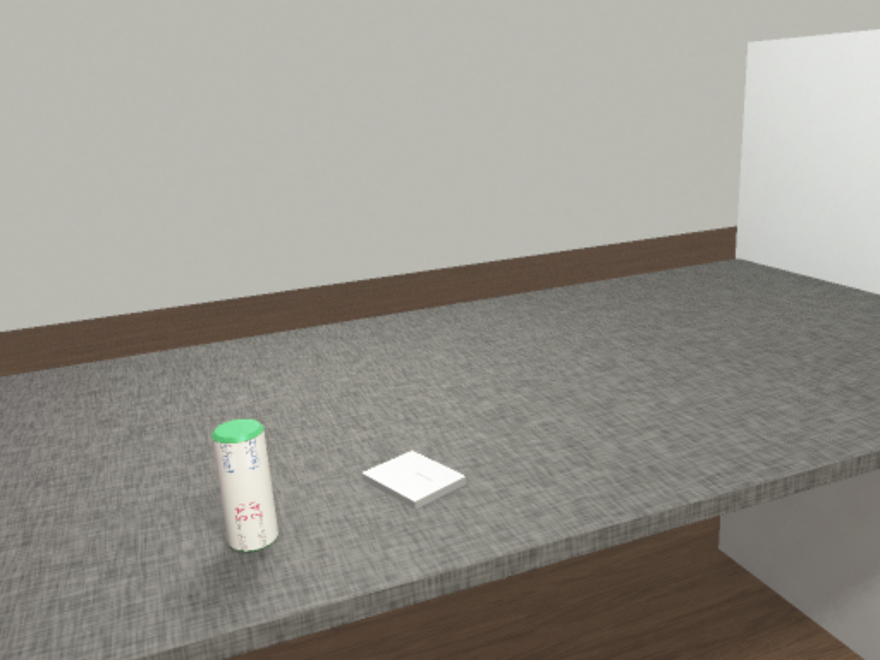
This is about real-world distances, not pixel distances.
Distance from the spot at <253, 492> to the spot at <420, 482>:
21.0 cm
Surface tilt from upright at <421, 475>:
90 degrees
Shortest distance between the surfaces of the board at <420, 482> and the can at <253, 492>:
13.5 cm
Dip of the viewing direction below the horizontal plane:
18 degrees
